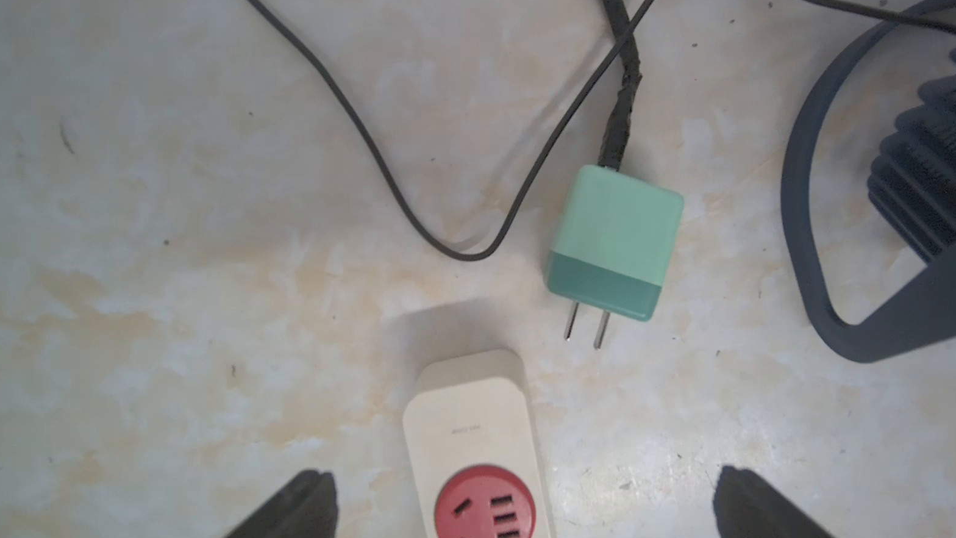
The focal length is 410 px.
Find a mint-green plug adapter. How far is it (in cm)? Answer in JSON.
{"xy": [623, 216], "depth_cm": 14.4}
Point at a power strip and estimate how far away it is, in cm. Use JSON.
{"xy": [469, 416], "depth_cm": 14.6}
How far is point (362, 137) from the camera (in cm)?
16.0
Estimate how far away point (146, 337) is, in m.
0.165
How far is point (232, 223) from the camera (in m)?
0.162
